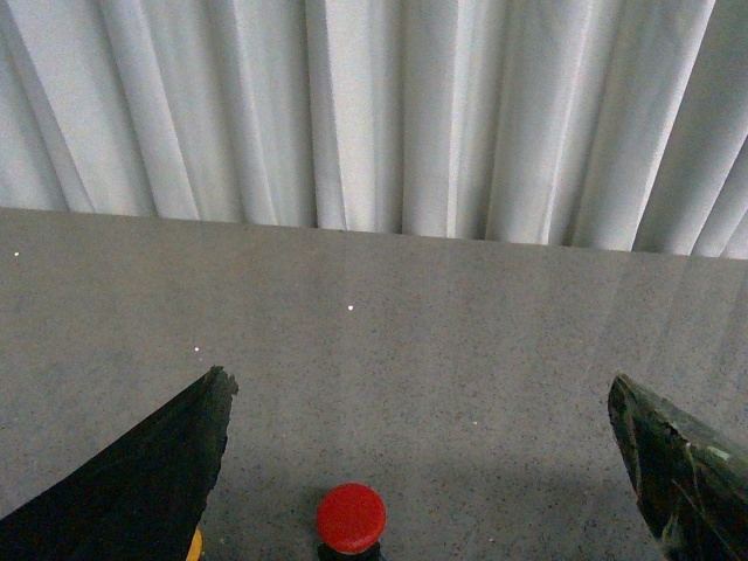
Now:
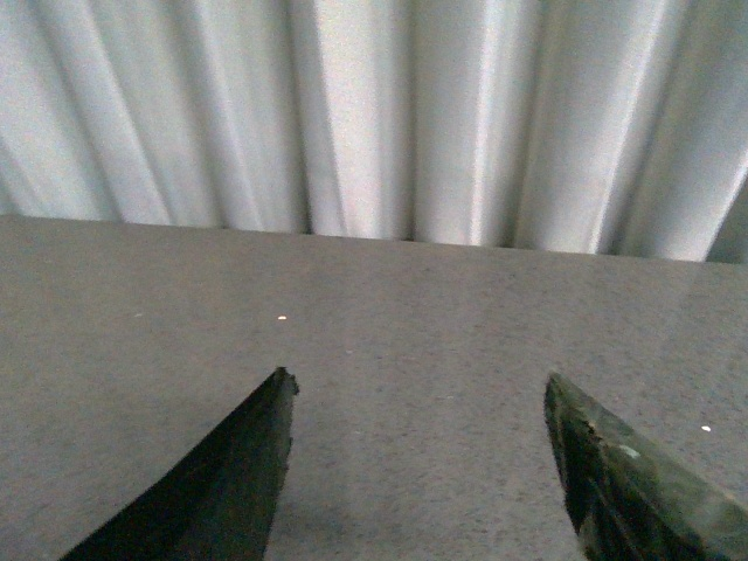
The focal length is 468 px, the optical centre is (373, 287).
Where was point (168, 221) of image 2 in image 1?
[197, 216]
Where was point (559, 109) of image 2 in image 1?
[514, 124]
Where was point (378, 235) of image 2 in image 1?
[372, 229]
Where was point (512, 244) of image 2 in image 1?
[482, 237]
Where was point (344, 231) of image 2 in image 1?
[344, 226]
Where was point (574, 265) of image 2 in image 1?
[531, 251]
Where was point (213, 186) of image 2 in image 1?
[236, 184]
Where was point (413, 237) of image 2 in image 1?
[401, 231]
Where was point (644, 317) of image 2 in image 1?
[581, 287]
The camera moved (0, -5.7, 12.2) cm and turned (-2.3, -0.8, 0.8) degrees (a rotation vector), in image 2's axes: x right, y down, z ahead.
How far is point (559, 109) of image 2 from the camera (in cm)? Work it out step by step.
In image 1: (514, 124)
Lens distortion: small
Without the rotation = (514, 124) rotated by (2.3, 0.8, -0.8) degrees = (521, 100)
Disparity in x = 521 − 559 = -38 px
Pixels from centre = 521 − 373 = 148 px
Depth = (focal length × move right − pixels from centre × move ahead) / disparity = (468 × 0 − 148 × 12.2) / (-38) = (0 − 1805.6) / (-38) = -1805.6 / (-38) = 47.5 cm
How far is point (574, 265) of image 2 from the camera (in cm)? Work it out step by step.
In image 1: (531, 251)
Lens distortion: small
Without the rotation = (531, 251) rotated by (2.3, 0.8, -0.8) degrees = (538, 230)
Disparity in x = 538 − 574 = -36 px
Pixels from centre = 538 − 373 = 165 px
Depth = (focal length × move right − pixels from centre × move ahead) / disparity = (468 × 0 − 165 × 12.2) / (-36) = (0 − 2013) / (-36) = -2013 / (-36) = 55.9 cm
